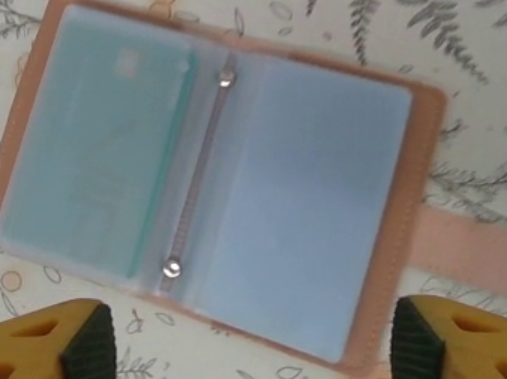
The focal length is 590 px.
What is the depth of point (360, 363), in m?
0.20
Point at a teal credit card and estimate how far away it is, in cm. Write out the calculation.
Pixel: (87, 182)
Opposite edges: (63, 261), (137, 22)
Size in pixels = sqrt((137 - 63)^2 + (261 - 22)^2) = 250 px
True size ≈ 9.2 cm
Distance from the camera = focal length * true size / size in pixels = 590 * 9.2 / 250 = 21.7 cm
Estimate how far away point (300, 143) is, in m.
0.21
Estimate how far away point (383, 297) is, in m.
0.20
